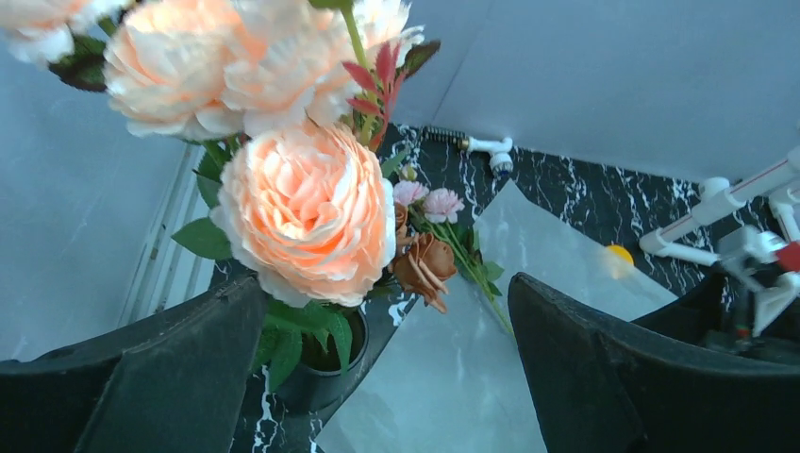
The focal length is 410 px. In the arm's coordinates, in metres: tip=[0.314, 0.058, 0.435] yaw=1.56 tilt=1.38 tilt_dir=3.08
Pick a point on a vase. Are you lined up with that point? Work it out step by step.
Vase: pixel (315, 386)
Spot straight below the gripper: (324, 372)
Error right in the image ≈ -0.002 m
Error up in the image ≈ -0.005 m
Image right, in the arm's axes = (cos(yaw), sin(yaw)) = (cos(1.56), sin(1.56)) = (0.011, 1.000)
Image up, in the arm's axes = (-sin(yaw), cos(yaw)) = (-1.000, 0.011)
Move = error right × image right + error up × image up = -0.002 × (0.011, 1.000) + (-0.005) × (-1.000, 0.011) = (0.005, -0.002) m
Goal = tip + move = (0.314, 0.058) + (0.005, -0.002) = (0.319, 0.056) m
Distance to move = √(0.005² + (-0.002)²) = 0.005 m
Lined up (within 0.02 m)? 0.005 < 0.02, so yes
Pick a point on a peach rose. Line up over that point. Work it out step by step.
Peach rose: pixel (168, 54)
Spot straight below the gripper: (324, 372)
Error right in the image ≈ -0.089 m
Error up in the image ≈ 0.075 m
Image right, in the arm's axes = (cos(yaw), sin(yaw)) = (cos(1.56), sin(1.56)) = (0.011, 1.000)
Image up, in the arm's axes = (-sin(yaw), cos(yaw)) = (-1.000, 0.011)
Move = error right × image right + error up × image up = -0.089 × (0.011, 1.000) + 0.075 × (-1.000, 0.011) = (-0.076, -0.088) m
Goal = tip + move = (0.314, 0.058) + (-0.076, -0.088) = (0.238, -0.030) m
Distance to move = √((-0.076)² + (-0.088)²) = 0.116 m
Lined up before moving (within 0.02 m)? 0.116 ≥ 0.02, so no
